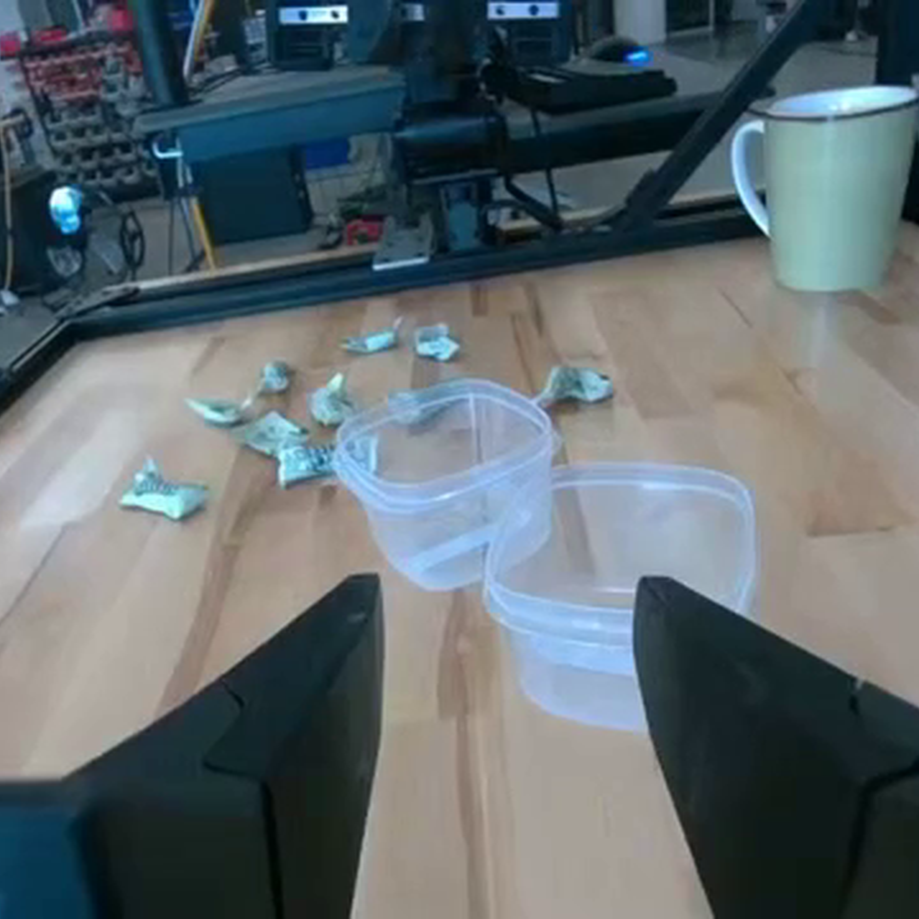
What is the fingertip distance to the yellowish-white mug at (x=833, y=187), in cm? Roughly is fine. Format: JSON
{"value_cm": 42}

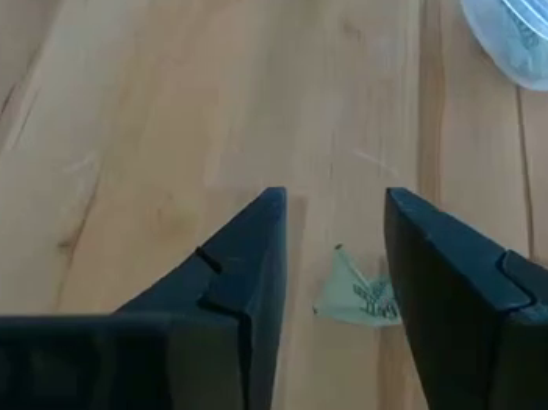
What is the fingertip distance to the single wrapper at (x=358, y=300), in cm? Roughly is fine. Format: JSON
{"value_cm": 9}

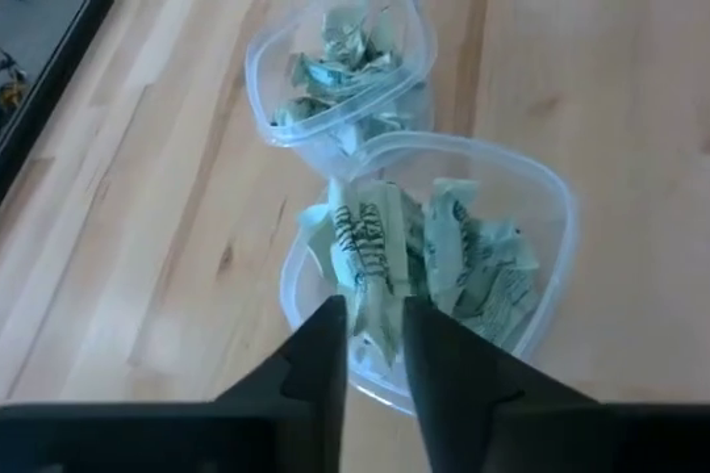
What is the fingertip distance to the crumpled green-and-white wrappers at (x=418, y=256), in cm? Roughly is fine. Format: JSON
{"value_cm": 4}

